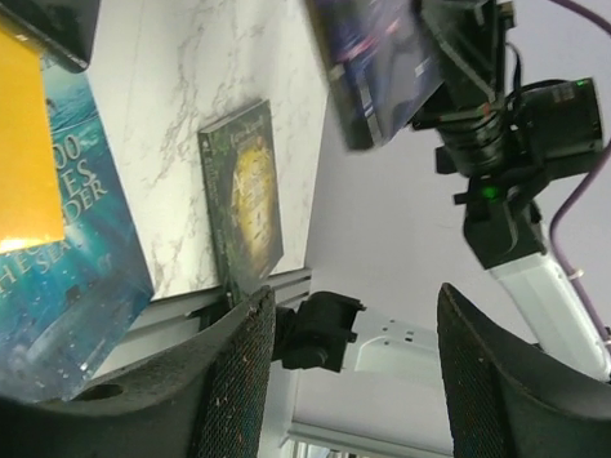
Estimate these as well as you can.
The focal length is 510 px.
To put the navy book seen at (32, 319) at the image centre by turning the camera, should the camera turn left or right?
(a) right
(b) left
(b) left
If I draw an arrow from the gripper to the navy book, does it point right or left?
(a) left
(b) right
(a) left
